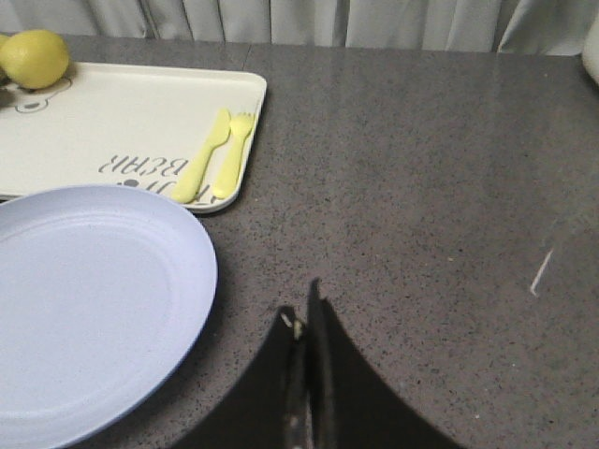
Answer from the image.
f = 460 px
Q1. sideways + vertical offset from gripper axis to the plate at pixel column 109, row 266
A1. Left 15 cm and down 10 cm

